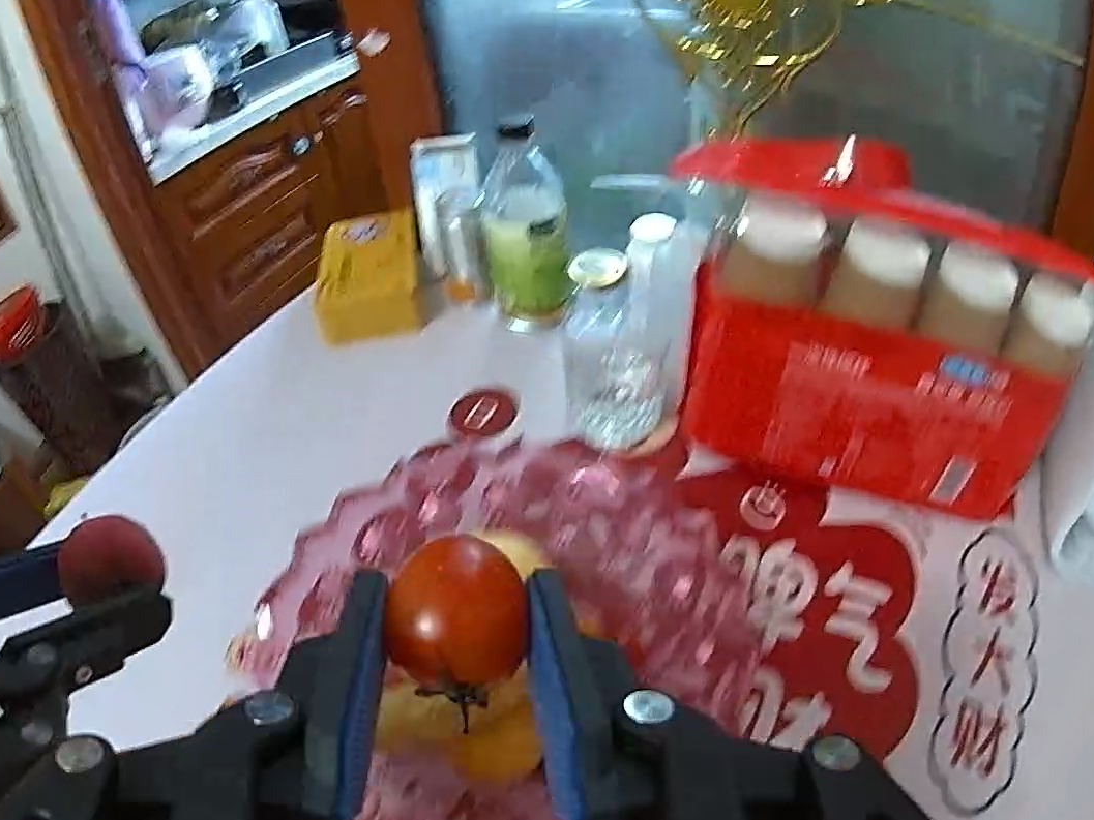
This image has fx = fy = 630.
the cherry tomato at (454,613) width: 26 millimetres
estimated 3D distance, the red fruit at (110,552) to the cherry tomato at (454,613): 110 millimetres
